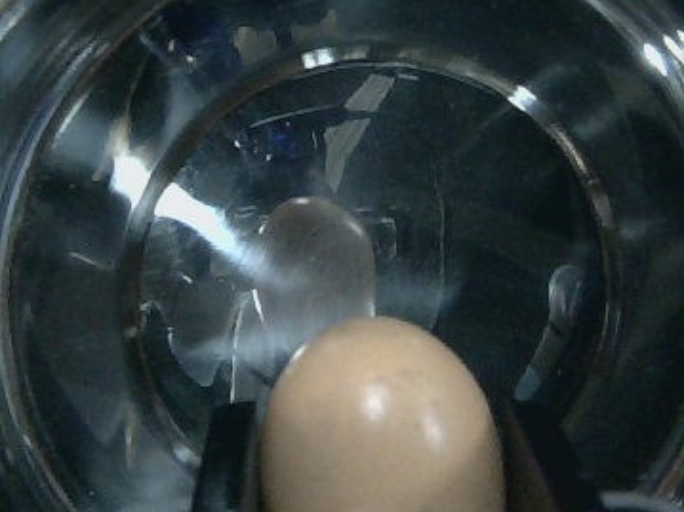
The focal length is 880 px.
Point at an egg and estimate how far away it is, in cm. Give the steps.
Position in the image: (378, 444)
Edges: (260, 453), (500, 453)
Size in the image = 500 - 260 = 240 px
Physical size: about 4.0 cm
Depth = focal length * physical size / size in the image = 880 * 4.0 / 240 = 14.7 cm
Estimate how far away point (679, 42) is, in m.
0.21
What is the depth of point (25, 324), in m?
0.21
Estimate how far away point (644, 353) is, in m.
0.23
